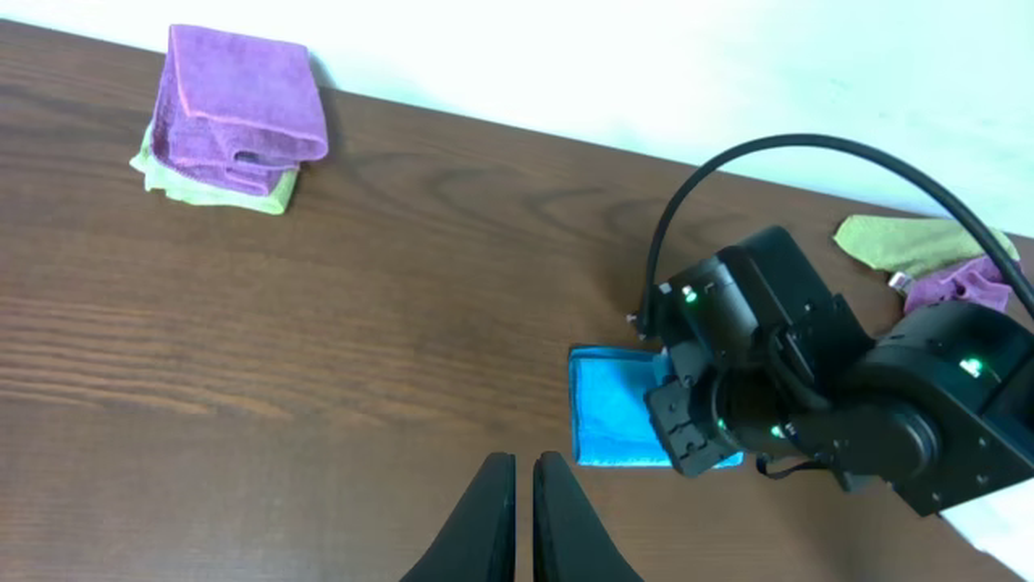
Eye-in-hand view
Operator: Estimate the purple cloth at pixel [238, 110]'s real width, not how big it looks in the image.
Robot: about 14.8 cm
